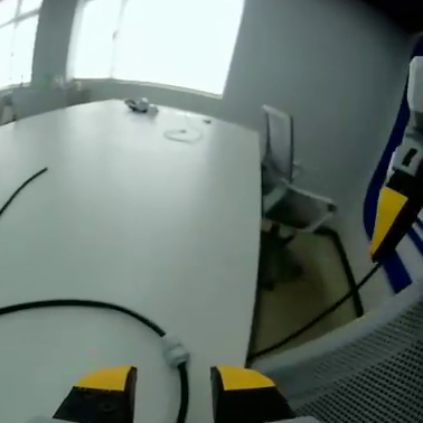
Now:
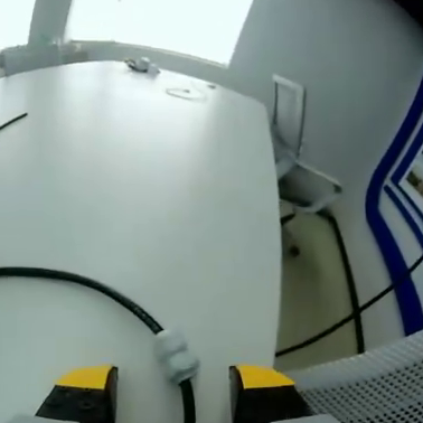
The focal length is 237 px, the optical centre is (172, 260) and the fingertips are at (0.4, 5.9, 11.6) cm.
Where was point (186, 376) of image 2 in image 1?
[181, 360]
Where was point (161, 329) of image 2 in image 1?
[164, 333]
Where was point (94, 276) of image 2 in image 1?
[116, 302]
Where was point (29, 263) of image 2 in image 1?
[64, 295]
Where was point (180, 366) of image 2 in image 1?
[177, 354]
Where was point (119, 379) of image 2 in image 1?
[137, 379]
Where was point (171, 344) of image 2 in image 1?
[171, 342]
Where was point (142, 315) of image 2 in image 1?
[152, 325]
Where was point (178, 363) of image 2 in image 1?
[176, 353]
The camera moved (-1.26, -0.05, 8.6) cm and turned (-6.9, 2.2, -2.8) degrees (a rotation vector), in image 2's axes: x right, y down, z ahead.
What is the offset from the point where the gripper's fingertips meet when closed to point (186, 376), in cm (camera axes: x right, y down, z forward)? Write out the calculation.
Match in image 1: (181, 360)
Lens distortion: large, but it has little effect on this depth
With the camera's turn undone = (181, 360) rotated by (6.9, -2.2, 2.8) degrees = (168, 328)
Shift in y = 328 − 376 = -48 px
Pixels from centre = 328 − 260 = 68 px
Depth = (focal length × move down − pixels from centre × move ahead) / shift = (237 × (-0.05) − 68 × 8.6) / (-48) = (-11.85 − 584.8) / (-48) = -596.65 / (-48) = 12.4 cm
Right of the camera ≈ 0.8 cm
Down from the camera ≈ 6.6 cm
From the fingertips = (right, down, depth) − fingertips = (0.8, 6.6, 12.4) − (0.4, 5.9, 11.6) = (0.4, 0.7, 0.8) cm
Would the fingertips close on that exact spot? maybe
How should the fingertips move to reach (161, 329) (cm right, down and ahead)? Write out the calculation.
Match in image 1: (164, 333)
Lens distortion: small
With the camera's turn undone = (164, 333) rotated by (6.9, -2.2, 2.8) degrees = (152, 302)
Shift in y = 302 − 329 = -27 px
Pixels from centre = 302 − 260 = 42 px
Depth = (focal length × move down − pixels from centre × move ahead) / shift = (237 × (-0.05) − 42 × 8.6) / (-27) = (-11.85 − 361.2) / (-27) = -373.05 / (-27) = 13.8 cm
Right of the camera = (x − centre x) × depth / focal length = (161 − 172) × 13.8 / 237 = -0.6 cm
Down from the camera = (y − centre y) × depth / focal length = (329 − 260) × 13.8 / 237 = 4.0 cm
From the fingertips = (right, down, depth) − fingertips = (-0.6, 4.0, 13.8) − (0.4, 5.9, 11.6) = (-1.0, -1.9, 2.2) cm
Would the fingertips close on that exact spot? no
